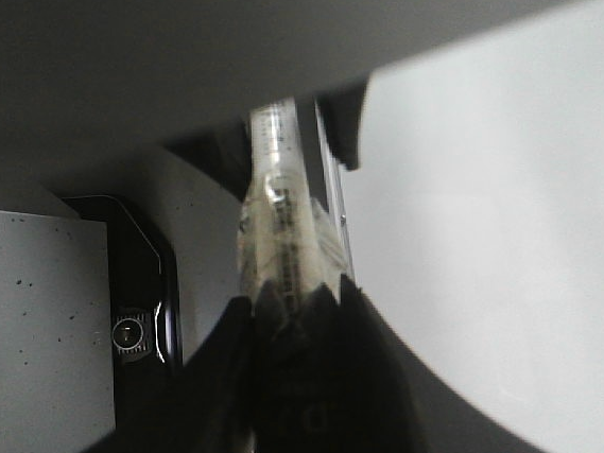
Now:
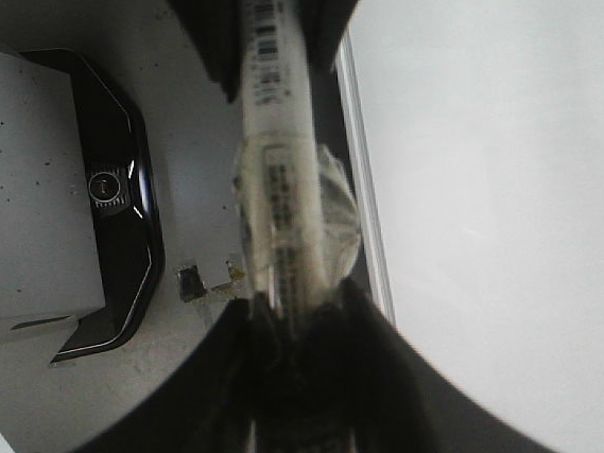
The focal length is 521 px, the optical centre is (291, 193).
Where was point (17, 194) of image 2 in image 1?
[36, 356]
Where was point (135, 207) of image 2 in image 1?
[158, 351]
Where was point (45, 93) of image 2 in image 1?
[78, 247]
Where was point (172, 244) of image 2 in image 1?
hidden
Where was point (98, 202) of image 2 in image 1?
[120, 349]
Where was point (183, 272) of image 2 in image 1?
hidden
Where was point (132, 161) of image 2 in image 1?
[159, 304]
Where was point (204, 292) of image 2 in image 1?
hidden
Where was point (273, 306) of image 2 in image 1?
moved
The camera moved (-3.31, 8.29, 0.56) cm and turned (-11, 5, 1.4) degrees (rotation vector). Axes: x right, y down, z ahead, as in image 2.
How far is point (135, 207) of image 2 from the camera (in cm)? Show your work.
In image 1: (158, 351)
Lens distortion: small
Without the rotation = (158, 351) rotated by (11, -5, -1.4) degrees = (117, 253)
Shift in y = 253 - 207 = 46 px
Pixels from centre = 253 - 193 = 60 px
Depth = (focal length × move down - pixels from centre × move ahead) / shift = (521 × 8.29 - 60 × 0.56) / 46 = (4319.09 - 33.6) / 46 = 4285.49 / 46 = 93.2 cm
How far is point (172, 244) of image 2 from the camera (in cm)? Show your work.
In image 1: hidden, so can't triangulate
Depth by eye ≈ 104.9 cm
